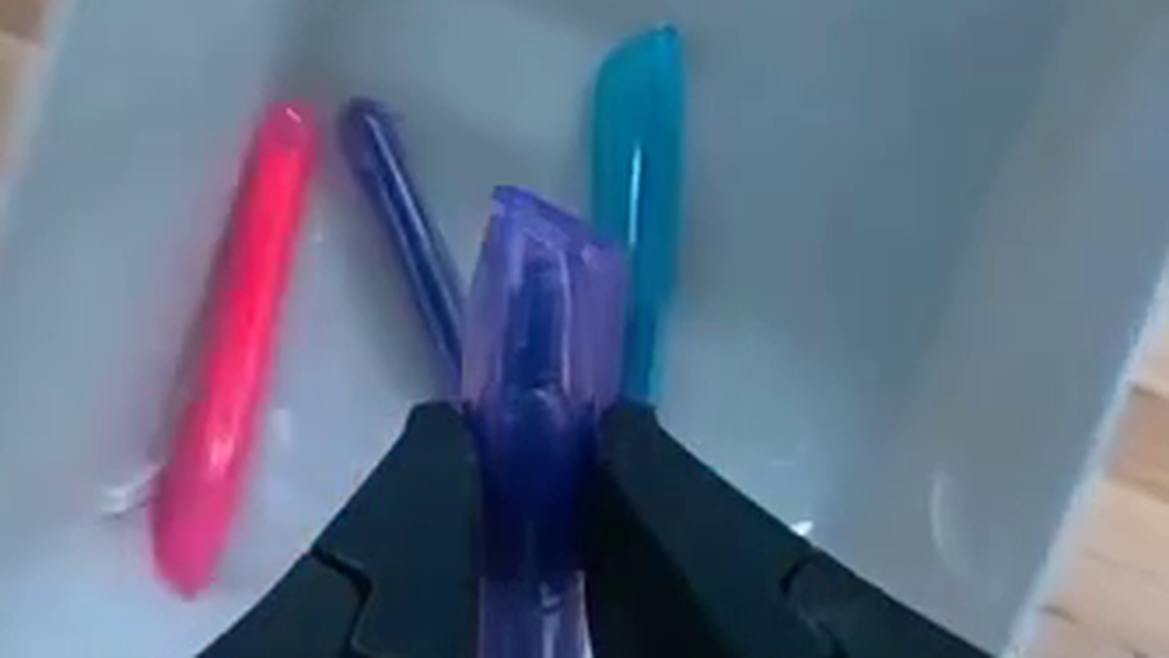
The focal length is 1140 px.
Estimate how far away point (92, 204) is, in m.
0.150
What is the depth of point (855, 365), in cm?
19.5
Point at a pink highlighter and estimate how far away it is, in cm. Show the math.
Position in the image: (215, 435)
Opposite edges: (173, 584), (306, 109)
Span in the image = √((306 - 173)² + (584 - 109)²) = 493 px
Actual span ≈ 9.0 cm
Distance from the camera = focal length · actual span / span in the image = 1140 · 9.0 / 493 = 20.8 cm
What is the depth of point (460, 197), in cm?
20.2
